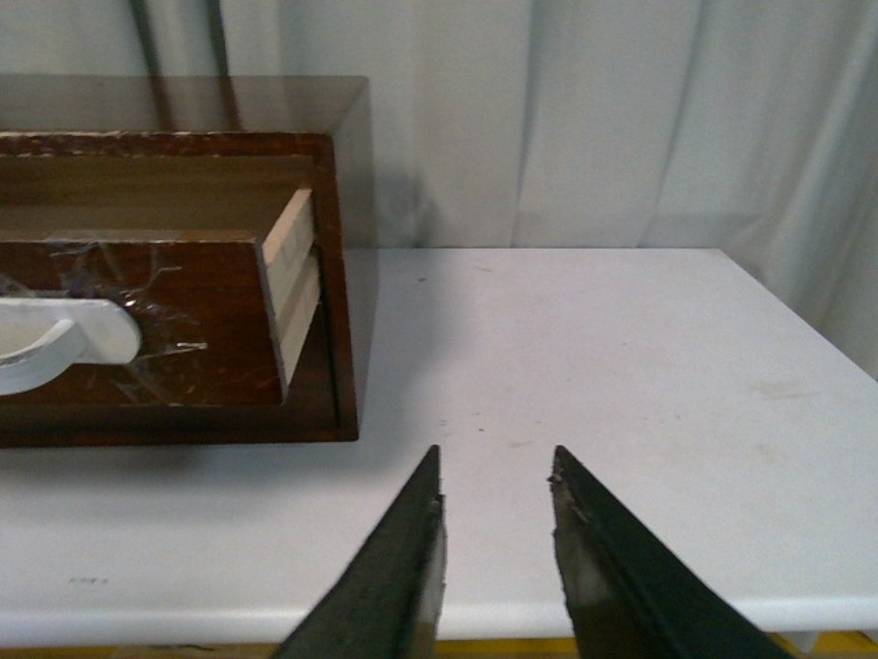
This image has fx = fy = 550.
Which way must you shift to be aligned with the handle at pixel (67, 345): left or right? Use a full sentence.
With the gripper as reference, the handle at pixel (67, 345) sits to the left.
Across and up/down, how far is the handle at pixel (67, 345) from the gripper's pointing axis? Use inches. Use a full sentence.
The in-plane displacement from the gripper axis to the handle at pixel (67, 345) amounts to 5.9 in to the left and 1.4 in down.
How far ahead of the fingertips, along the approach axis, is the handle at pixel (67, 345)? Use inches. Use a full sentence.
Ignoring sideways offset, the handle at pixel (67, 345) is ahead of the fingertips along the gripper's pointing direction by 4.0 in.
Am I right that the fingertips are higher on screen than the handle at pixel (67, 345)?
No.
